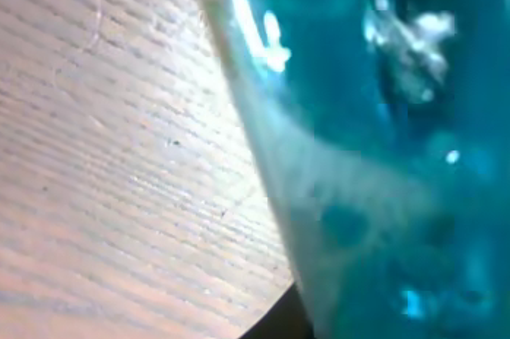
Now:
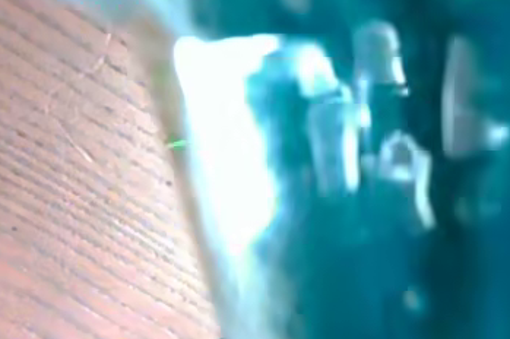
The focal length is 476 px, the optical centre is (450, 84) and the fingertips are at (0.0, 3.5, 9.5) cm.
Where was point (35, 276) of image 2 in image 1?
[71, 228]
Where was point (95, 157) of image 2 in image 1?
[106, 123]
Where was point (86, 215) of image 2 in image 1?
[107, 174]
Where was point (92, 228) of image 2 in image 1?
[115, 185]
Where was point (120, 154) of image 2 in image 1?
[128, 119]
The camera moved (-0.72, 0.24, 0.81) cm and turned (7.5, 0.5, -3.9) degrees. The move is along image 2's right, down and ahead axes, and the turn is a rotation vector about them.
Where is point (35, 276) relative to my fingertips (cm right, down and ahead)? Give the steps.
Same point in image 1: (71, 228)
Lens distortion: small
Corrected for the turn = (71, 228) rotated by (-7.5, -0.5, 3.9) degrees = (35, 272)
Disparity in y = 272 - 276 = -4 px, too small to triangulate
Depth ≈ 11.5 cm
Right of the camera = (x - centre x) × depth / focal length = (35 - 450) × 11.5 / 476 = -10.0 cm
Down from the camera = (y - centre y) × depth / focal length = (276 - 84) × 11.5 / 476 = 4.6 cm
Offset = (right, down, depth) - fingertips = (-10.0, 4.6, 11.5) - (0.0, 3.5, 9.5) = (-10.0, 1.1, 2.0) cm
Between the fingers? no
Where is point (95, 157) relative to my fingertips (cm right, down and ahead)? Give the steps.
Same point in image 1: (106, 123)
Lens distortion: small
Corrected for the turn = (106, 123) rotated by (-7.5, -0.5, 3.9) degrees = (90, 163)
Disparity in y = 163 - 157 = 6 px, too small to triangulate
Depth ≈ 9.7 cm
Right of the camera = (x - centre x) × depth / focal length = (95 - 450) × 9.7 / 476 = -7.2 cm
Down from the camera = (y - centre y) × depth / focal length = (157 - 84) × 9.7 / 476 = 1.5 cm
Offset = (right, down, depth) - fingertips = (-7.2, 1.5, 9.7) - (0.0, 3.5, 9.5) = (-7.2, -2.0, 0.2) cm
Between the fingers? no
